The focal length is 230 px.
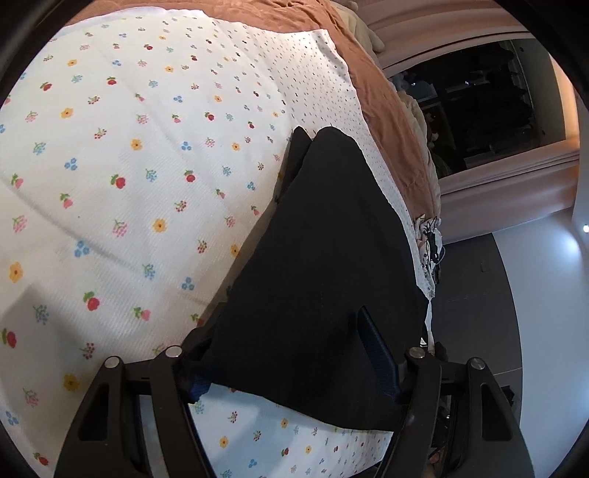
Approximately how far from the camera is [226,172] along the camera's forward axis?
13.6cm

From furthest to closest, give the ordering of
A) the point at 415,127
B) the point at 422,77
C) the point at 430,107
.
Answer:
the point at 430,107 → the point at 422,77 → the point at 415,127

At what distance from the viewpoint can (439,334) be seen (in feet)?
4.648

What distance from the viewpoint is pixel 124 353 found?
64 millimetres

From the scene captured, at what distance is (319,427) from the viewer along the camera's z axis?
142 mm

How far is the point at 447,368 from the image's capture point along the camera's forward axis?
6.3cm

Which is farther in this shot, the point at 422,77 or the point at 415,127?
the point at 422,77

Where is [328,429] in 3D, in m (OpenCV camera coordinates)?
(0.032, 0.158, 0.149)

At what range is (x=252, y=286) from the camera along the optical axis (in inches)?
4.38

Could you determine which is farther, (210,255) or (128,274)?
(210,255)

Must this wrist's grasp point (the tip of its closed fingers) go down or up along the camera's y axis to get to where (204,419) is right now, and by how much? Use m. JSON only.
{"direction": "down", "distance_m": 0.050}

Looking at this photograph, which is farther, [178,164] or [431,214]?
[431,214]

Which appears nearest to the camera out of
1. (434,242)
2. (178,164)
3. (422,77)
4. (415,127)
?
(178,164)

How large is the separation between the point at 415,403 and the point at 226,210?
132mm

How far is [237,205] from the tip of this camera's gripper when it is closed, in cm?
7.1

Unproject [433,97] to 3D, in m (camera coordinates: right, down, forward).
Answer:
(1.436, -1.543, 1.577)

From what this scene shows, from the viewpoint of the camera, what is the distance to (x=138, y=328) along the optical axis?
73mm

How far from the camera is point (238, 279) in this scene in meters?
0.110

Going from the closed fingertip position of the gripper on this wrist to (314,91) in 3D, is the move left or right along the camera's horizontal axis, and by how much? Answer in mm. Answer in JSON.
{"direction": "right", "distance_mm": 43}

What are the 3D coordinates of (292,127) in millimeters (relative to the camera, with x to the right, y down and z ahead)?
(0, -131, 220)

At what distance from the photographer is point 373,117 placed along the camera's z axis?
0.614 m

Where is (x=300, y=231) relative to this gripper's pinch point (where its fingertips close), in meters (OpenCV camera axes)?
(0.006, -0.046, 0.016)

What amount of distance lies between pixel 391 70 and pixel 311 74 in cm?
109.9

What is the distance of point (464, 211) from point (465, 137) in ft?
3.160

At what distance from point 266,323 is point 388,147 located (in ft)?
2.616

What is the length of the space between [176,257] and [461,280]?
213.8 centimetres

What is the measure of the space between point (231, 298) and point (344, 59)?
2.308ft
